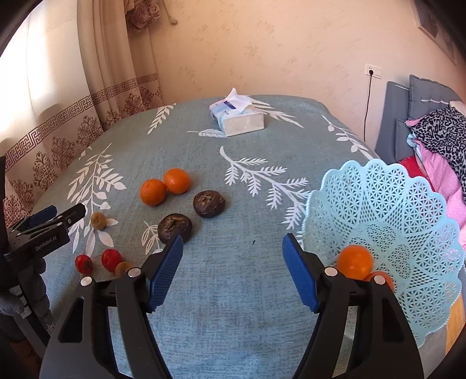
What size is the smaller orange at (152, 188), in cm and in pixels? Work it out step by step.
Actual size ≈ 3.8 cm
Edge pixels: (152, 178), (152, 206)
Apparent size = 206 − 178 = 28 px
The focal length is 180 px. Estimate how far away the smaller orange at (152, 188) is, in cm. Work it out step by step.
Depth = focal length × actual size ÷ apparent size = 180 × 3.8 ÷ 28 = 24.4 cm
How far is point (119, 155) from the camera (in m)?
0.372
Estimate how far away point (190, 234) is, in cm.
20.3
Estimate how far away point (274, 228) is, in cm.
19.7
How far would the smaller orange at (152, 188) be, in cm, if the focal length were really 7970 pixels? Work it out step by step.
Depth = focal length × actual size ÷ apparent size = 7970 × 3.8 ÷ 28 = 1081.6 cm
